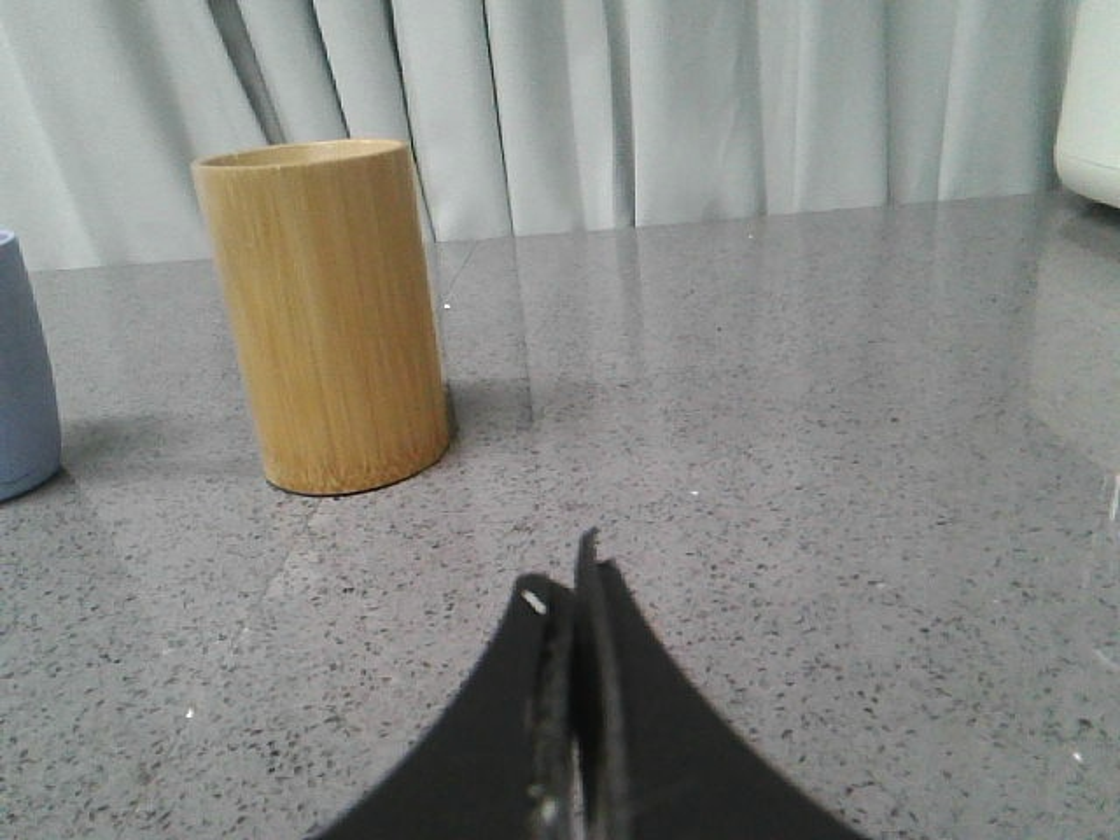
Query: To start with the rightmost of the two items in the image, which should the arm pick up, the blue cup or the bamboo cylinder near (312,226)?
Result: the bamboo cylinder
Query: If the image were spun half a turn in its own plane, would the blue cup lie to the left or right of the bamboo cylinder near (312,226)?
Result: right
Query: Which has less clearance from the photo's top edge, the blue cup or the bamboo cylinder near (312,226)?
Result: the bamboo cylinder
